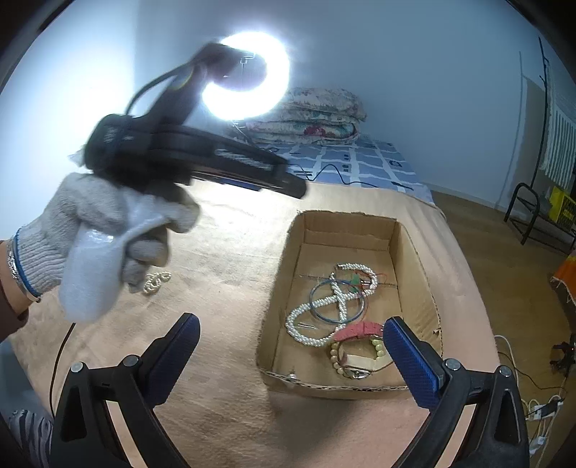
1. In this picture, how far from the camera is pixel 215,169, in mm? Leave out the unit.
118
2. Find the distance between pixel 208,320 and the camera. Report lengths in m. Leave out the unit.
0.266
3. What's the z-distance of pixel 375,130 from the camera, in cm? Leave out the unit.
134.9
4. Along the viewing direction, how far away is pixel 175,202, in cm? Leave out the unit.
13.6
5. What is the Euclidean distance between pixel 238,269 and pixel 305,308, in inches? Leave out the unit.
5.1
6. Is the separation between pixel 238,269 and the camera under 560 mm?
Yes.
